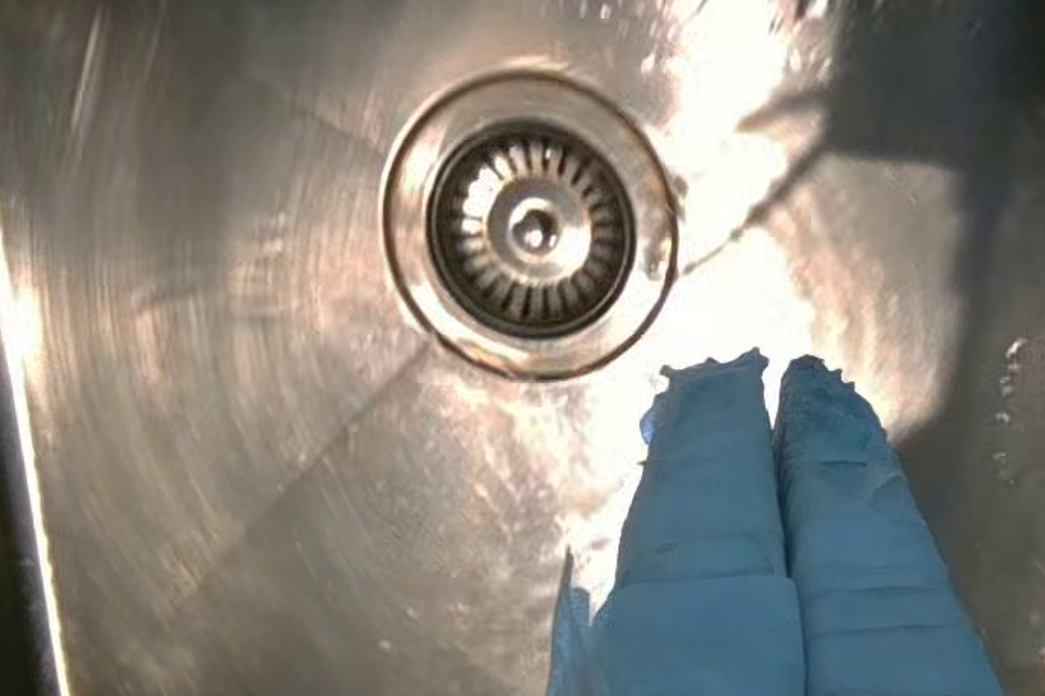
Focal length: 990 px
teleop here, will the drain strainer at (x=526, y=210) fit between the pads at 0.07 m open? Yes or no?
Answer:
No.
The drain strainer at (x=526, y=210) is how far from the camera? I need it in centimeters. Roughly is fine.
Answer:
39 cm from the camera.
